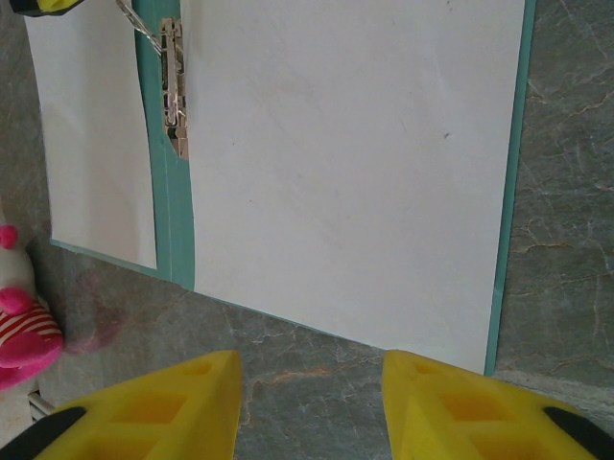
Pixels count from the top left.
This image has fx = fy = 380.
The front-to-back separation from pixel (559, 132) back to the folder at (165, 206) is 16.2 centimetres.
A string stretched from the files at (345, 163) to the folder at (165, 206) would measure 17.6 centimetres.
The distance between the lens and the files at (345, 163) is 20.9 centimetres.
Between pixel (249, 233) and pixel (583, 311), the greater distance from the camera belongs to pixel (249, 233).
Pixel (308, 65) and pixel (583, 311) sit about 18.1 centimetres from each other.
